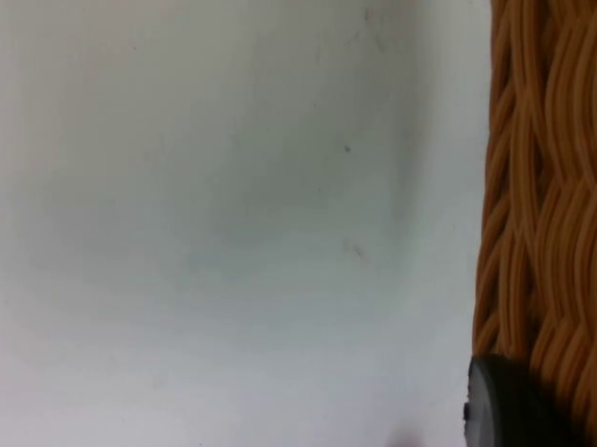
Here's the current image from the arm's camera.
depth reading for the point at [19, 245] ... 253 mm
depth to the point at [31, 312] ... 258 mm
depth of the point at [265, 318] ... 313 mm
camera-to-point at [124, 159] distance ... 269 mm
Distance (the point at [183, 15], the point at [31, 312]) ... 149 mm
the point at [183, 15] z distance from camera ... 275 mm
